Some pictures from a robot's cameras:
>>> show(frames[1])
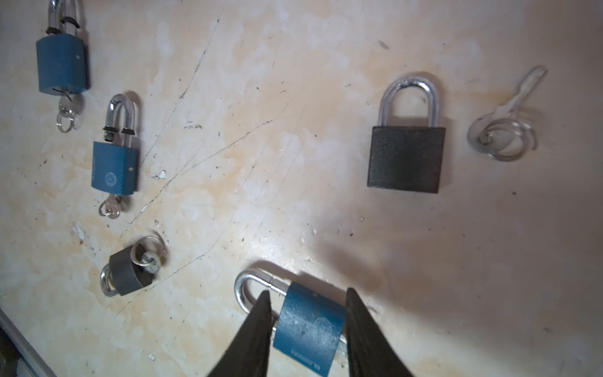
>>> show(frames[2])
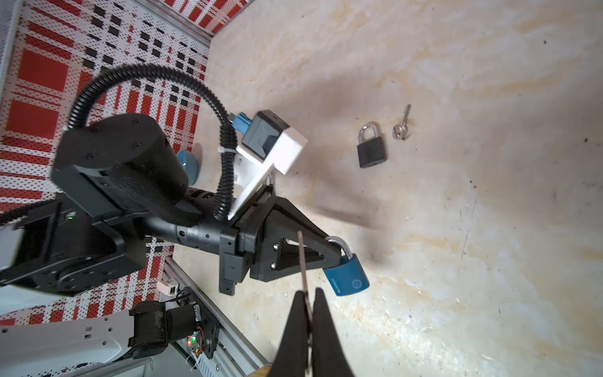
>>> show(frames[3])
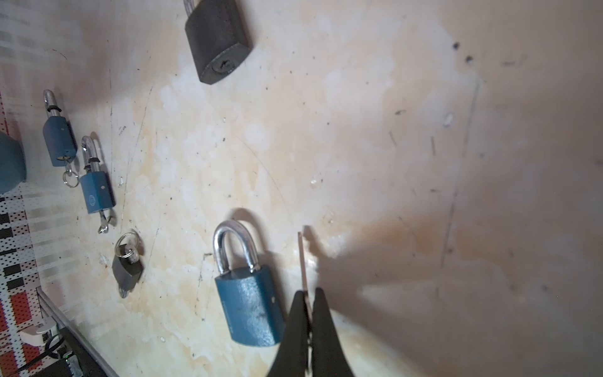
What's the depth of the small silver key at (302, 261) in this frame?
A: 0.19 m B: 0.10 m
B
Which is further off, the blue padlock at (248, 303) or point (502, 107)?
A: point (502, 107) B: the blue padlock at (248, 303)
B
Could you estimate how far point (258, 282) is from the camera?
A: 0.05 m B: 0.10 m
B
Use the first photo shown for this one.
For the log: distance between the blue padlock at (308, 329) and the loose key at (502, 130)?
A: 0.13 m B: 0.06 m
A
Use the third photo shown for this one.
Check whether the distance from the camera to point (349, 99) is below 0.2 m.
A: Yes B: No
A
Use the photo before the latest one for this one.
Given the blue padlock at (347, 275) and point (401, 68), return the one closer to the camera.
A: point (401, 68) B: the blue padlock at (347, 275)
B
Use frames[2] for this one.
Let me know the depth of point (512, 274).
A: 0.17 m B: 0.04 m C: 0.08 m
A
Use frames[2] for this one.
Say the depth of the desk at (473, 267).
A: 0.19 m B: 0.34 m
A
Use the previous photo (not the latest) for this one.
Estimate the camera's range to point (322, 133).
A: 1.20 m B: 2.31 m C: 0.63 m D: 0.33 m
D
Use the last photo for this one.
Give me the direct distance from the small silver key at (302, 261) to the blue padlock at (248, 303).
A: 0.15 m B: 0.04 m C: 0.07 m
B
